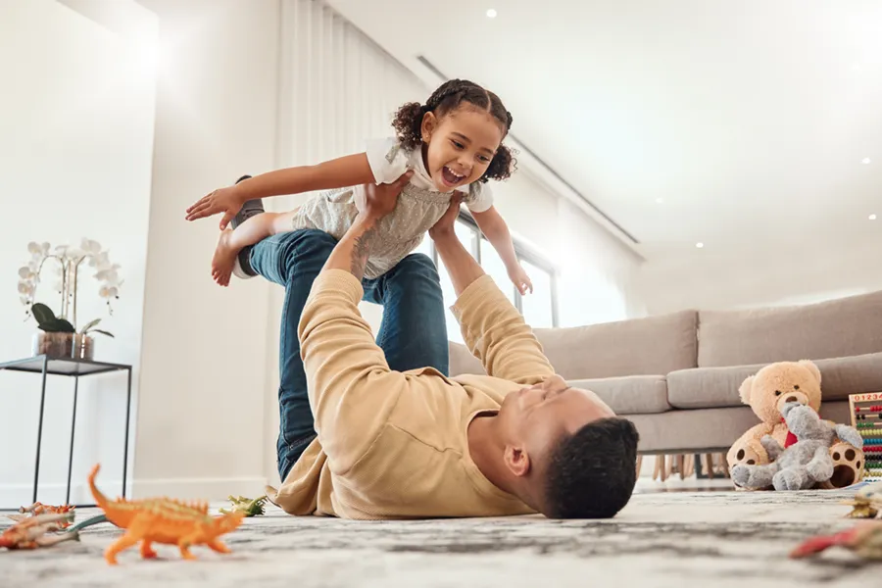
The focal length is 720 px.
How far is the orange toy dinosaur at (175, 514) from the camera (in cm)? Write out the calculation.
Endpoints: (88, 473), (241, 523)
Real size ≈ 13.8 cm
Size in the image = √((241 - 88)² + (523 - 473)²) = 161 px
Distance from the camera = focal length × real size / size in the image = 720 × 13.8 / 161 = 61.7 cm
